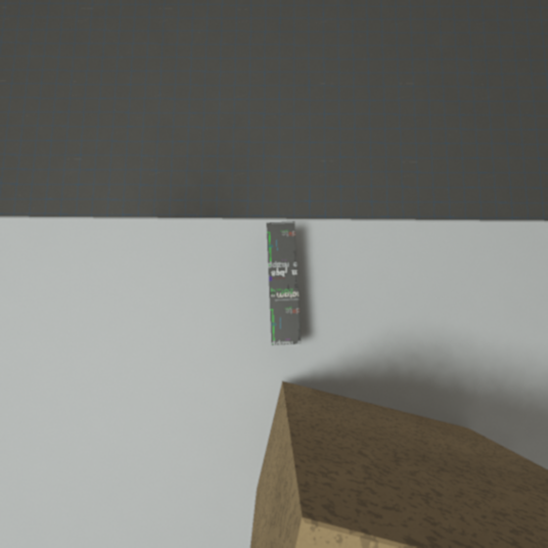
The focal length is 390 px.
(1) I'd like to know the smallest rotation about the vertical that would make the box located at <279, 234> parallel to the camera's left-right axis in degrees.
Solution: Roughly 88 deg.
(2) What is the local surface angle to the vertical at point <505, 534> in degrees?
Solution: Roughly 0 deg.
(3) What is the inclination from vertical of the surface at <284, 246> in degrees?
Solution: Roughly 90 deg.
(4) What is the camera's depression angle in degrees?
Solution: Roughly 82 deg.
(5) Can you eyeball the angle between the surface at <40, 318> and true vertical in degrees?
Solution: Roughly 90 deg.
